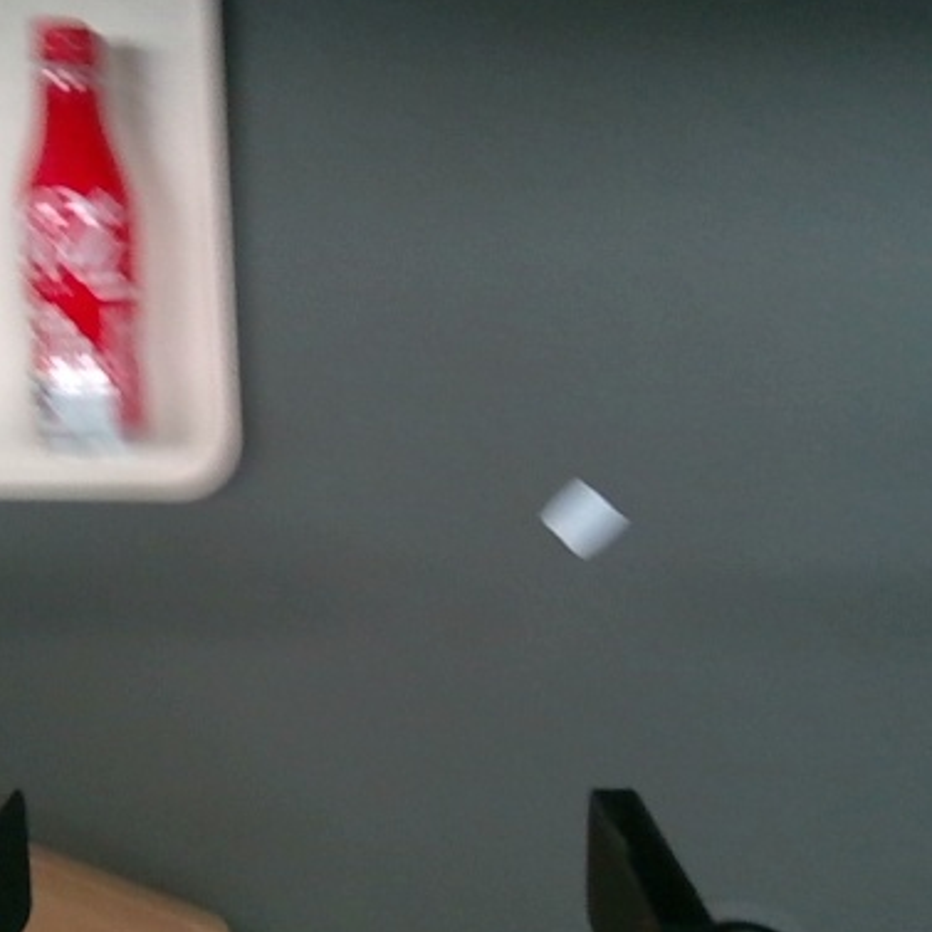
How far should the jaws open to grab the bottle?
The bottle is roughly 47 millimetres across.

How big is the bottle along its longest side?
Taking its longest dimension, the bottle measures about 192 millimetres.

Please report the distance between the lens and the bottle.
Seen from the camera, the bottle lies at a depth of 417 millimetres.

